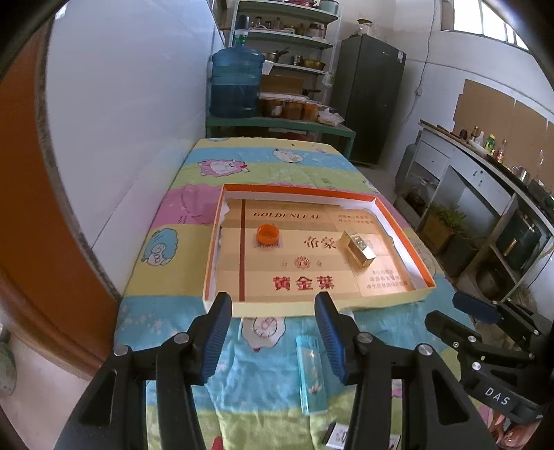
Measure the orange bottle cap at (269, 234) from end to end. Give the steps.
Actual size ≈ 3.0 cm
Edge pixels: (257, 232), (278, 236)
Size in pixels = √((278 − 257)² + (236 − 232)²) = 21 px
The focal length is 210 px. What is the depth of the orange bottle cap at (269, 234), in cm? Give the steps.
Distance = focal length × actual size / size in pixels = 210 × 3.0 / 21 = 30.0 cm
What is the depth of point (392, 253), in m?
0.316
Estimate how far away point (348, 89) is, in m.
1.573
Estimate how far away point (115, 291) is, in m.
0.194
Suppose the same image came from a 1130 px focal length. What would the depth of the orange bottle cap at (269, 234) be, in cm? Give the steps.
Distance = focal length × actual size / size in pixels = 1130 × 3.0 / 21 = 161.4 cm
